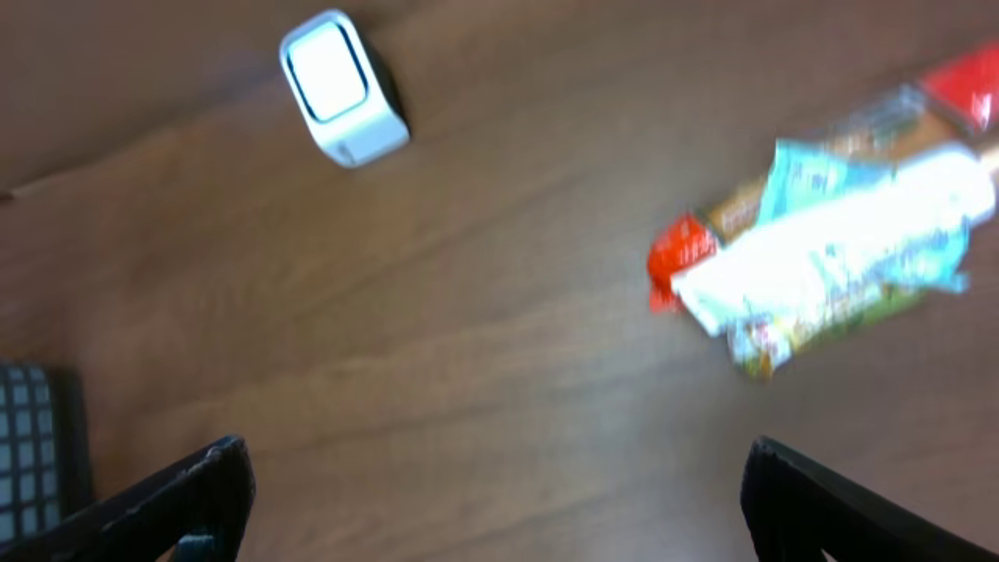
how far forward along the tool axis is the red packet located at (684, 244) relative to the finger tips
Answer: about 294mm
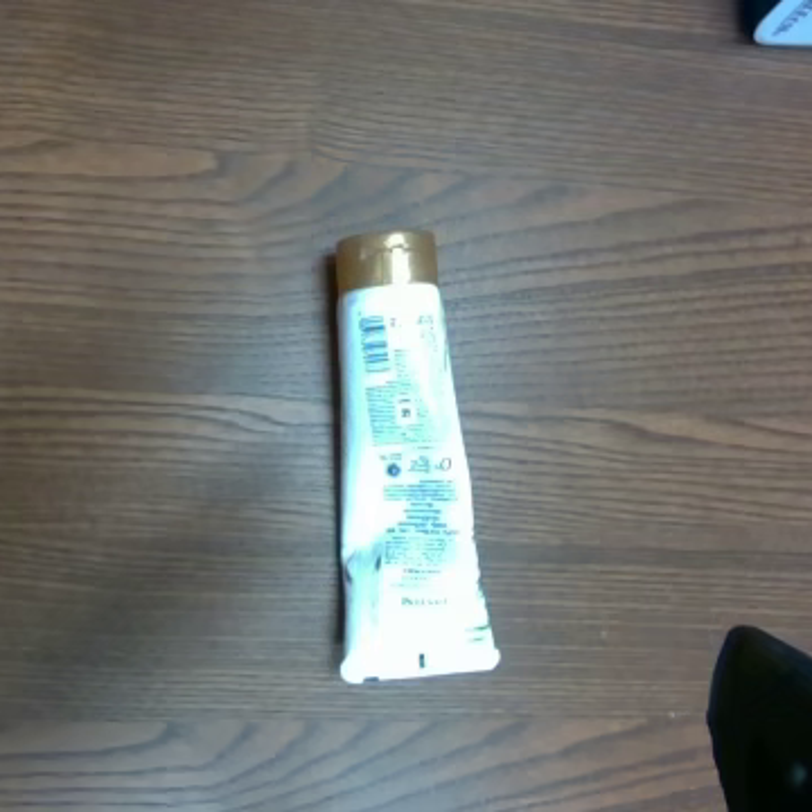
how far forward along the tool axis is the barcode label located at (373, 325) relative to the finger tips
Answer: about 242mm
